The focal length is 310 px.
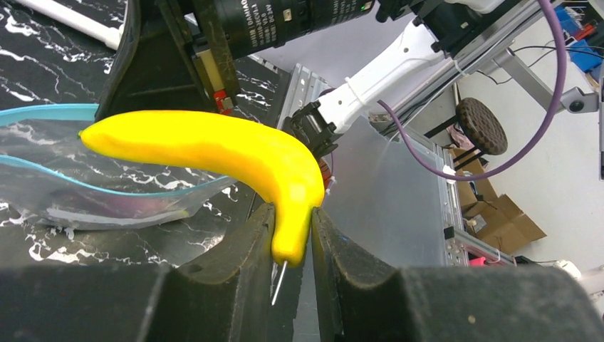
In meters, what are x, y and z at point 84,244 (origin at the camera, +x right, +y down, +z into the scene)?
(-0.270, 0.090, 0.387)

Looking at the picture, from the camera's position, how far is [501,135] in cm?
158.4

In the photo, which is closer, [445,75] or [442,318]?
[442,318]

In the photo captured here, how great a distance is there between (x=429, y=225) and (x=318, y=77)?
0.476 meters

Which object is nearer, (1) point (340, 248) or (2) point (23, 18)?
(1) point (340, 248)

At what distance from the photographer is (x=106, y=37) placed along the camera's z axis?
1.691 feet

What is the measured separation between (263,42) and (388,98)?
2.158ft

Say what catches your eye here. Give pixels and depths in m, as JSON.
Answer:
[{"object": "yellow banana", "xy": [214, 149], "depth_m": 0.171}]

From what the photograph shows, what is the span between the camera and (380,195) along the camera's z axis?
732 millimetres

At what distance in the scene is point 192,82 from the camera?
198 mm

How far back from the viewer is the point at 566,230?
1.909 metres

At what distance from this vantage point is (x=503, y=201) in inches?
84.85

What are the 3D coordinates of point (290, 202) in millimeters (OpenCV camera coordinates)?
(-3, 13, 145)

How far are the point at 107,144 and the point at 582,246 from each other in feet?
8.198

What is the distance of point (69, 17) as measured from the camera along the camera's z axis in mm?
495

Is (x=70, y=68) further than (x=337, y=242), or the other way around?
(x=70, y=68)

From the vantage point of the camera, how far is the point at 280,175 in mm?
153

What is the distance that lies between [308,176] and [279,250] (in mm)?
41
